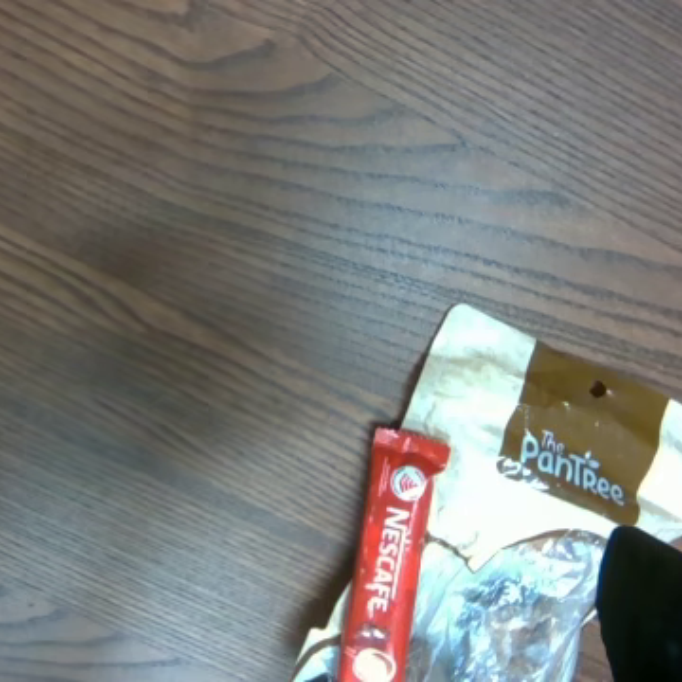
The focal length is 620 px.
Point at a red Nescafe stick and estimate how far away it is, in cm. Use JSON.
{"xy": [410, 457], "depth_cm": 27.6}
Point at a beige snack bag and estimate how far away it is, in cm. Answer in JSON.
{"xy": [586, 455], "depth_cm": 27.9}
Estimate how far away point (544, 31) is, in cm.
26.4
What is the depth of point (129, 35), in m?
0.26
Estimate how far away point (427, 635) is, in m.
0.29
